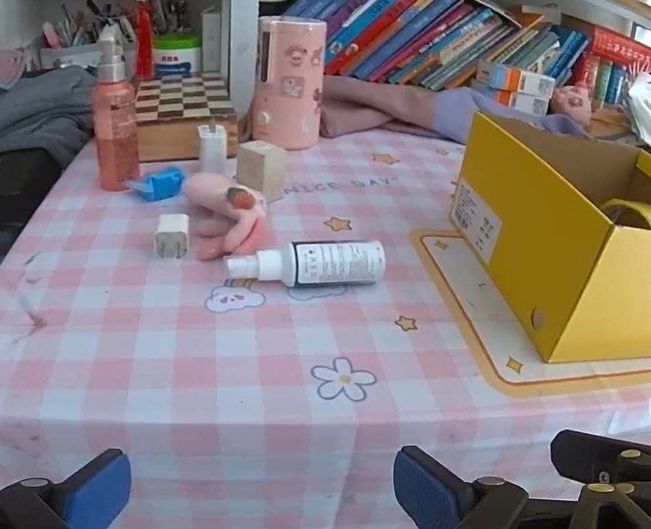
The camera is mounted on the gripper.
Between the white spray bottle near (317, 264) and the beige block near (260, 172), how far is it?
about 14.8 centimetres
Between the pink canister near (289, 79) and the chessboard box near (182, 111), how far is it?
about 13.2 centimetres
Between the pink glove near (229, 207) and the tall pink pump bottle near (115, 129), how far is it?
about 16.1 centimetres
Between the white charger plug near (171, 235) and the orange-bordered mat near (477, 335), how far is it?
about 24.4 centimetres
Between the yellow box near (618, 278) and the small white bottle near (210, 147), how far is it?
about 39.2 centimetres
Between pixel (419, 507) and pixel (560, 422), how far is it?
about 24.2 centimetres
